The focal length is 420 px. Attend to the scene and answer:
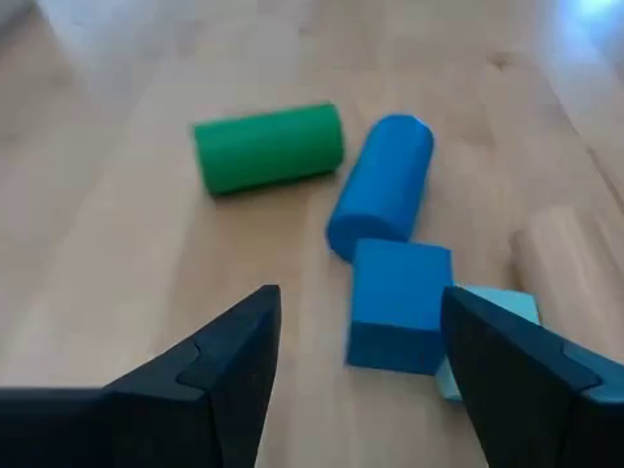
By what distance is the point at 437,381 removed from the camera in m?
0.129

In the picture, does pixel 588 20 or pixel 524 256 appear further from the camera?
pixel 588 20

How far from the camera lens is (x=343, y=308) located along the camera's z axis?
0.150 metres

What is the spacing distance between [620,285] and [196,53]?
254mm

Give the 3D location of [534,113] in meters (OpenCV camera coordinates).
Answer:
(0.124, -0.067, 0.230)

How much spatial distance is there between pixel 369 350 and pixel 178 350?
69mm

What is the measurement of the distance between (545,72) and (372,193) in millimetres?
189

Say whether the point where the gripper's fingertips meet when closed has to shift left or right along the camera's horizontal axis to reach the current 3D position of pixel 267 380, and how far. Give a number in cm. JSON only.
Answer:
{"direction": "left", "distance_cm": 2.3}

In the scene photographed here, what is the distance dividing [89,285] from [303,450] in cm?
9.7

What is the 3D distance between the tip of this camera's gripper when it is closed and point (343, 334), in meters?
0.037

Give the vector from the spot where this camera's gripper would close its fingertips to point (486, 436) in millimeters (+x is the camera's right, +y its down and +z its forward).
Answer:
(22, 21, -26)

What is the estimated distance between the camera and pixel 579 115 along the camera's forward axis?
230mm

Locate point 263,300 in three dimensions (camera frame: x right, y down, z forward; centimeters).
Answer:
(-1.1, 1.5, 9.6)

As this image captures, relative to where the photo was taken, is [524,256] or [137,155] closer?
[524,256]

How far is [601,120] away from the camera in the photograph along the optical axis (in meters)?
0.227

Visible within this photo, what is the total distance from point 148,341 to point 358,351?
7.0 centimetres

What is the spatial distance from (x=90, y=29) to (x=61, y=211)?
17.3 cm

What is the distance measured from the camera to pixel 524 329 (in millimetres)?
78

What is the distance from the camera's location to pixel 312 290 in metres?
0.155

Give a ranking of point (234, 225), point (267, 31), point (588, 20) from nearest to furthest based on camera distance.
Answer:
point (234, 225) → point (267, 31) → point (588, 20)

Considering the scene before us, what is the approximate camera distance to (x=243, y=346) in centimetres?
7.4

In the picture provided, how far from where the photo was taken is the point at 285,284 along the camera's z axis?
0.156 meters

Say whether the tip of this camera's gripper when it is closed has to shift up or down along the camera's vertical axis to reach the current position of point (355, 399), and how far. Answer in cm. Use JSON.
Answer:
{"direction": "down", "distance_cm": 3.1}

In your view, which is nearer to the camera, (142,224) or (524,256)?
(524,256)

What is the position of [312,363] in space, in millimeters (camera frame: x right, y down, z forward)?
(0, 42, 137)

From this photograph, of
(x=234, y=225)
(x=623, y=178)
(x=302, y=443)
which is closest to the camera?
(x=302, y=443)

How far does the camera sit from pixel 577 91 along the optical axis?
0.245 meters
